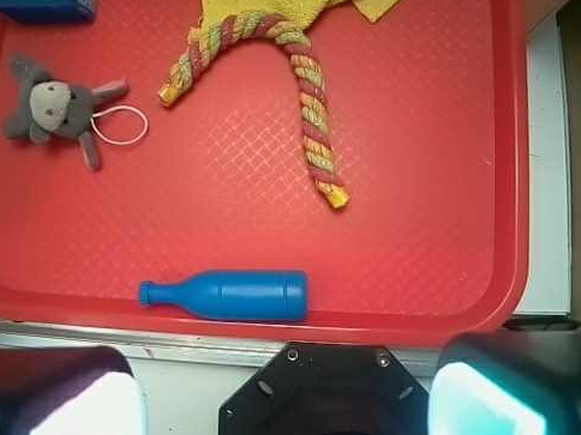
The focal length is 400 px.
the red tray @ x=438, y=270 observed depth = 277 mm.
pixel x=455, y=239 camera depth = 279 mm.
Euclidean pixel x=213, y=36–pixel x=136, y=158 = 103 mm.
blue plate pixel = Not in this picture.
